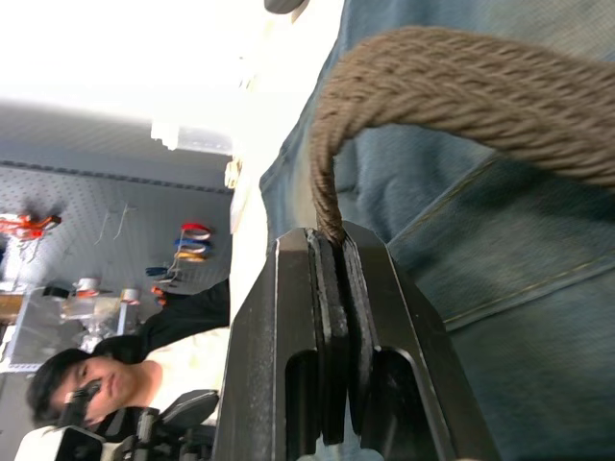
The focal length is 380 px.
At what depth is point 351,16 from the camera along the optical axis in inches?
7.87

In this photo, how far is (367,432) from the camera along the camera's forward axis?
6.4cm

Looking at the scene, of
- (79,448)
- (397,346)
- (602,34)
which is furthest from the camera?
(79,448)

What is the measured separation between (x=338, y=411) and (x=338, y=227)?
0.034 meters

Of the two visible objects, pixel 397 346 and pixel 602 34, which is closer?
pixel 397 346

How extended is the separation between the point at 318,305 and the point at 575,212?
0.059m

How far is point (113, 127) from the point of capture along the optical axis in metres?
0.859

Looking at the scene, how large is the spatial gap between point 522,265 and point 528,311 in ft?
0.035

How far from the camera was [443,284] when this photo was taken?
10.4cm

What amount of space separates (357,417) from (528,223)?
59mm

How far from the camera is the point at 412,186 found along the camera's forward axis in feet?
0.389

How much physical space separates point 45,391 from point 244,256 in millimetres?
677

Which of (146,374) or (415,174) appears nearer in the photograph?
(415,174)

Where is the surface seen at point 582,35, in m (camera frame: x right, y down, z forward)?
(0.062, -0.043, 0.083)

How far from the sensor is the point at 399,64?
6.4 cm

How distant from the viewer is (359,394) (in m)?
0.062

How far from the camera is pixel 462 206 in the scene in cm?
9.5

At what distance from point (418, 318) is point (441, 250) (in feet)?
0.147

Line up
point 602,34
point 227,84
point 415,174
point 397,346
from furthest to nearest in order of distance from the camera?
point 227,84, point 415,174, point 602,34, point 397,346

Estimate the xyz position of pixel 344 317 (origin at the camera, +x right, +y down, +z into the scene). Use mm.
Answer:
(6, 15, 63)

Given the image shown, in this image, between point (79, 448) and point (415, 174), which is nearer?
point (415, 174)

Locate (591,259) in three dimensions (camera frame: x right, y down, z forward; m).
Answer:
(0.060, 0.007, 0.077)

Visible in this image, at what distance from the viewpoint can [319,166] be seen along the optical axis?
0.226ft
